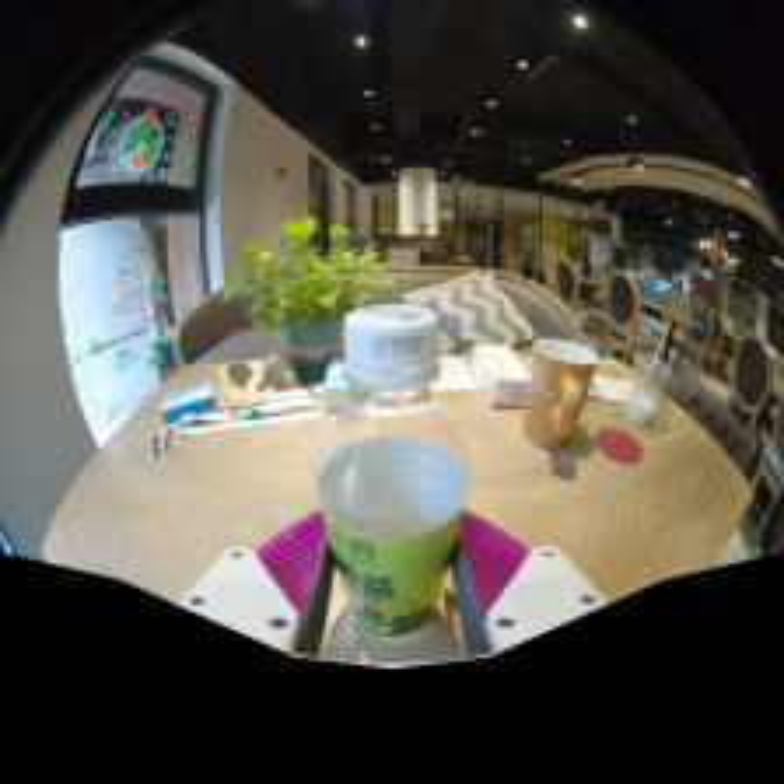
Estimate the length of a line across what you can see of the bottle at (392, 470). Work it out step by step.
Real size ≈ 4.8 cm
Edges: (316, 470), (467, 470)
Apparent size = 467 − 316 = 151 px
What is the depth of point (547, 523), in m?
0.26
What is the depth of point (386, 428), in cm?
8.8
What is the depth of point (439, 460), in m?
0.09
